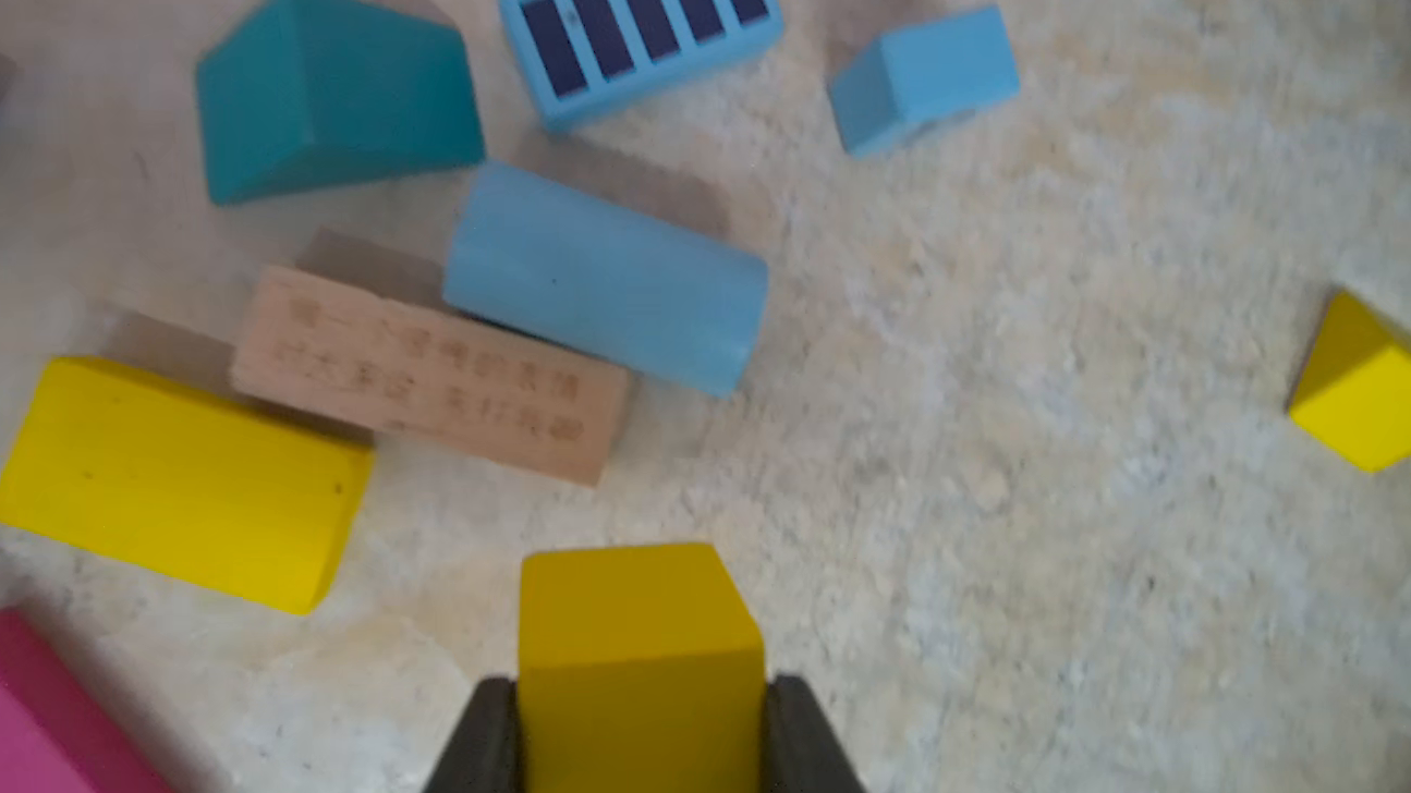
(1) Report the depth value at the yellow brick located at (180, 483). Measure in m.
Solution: I'd say 0.137 m.
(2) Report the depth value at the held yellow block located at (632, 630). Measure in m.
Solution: I'd say 0.082 m.
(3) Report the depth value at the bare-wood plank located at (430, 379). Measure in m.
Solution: I'd say 0.146 m.
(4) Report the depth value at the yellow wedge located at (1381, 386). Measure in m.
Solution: I'd say 0.177 m.
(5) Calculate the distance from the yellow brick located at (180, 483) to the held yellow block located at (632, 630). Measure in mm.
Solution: They're about 101 mm apart.
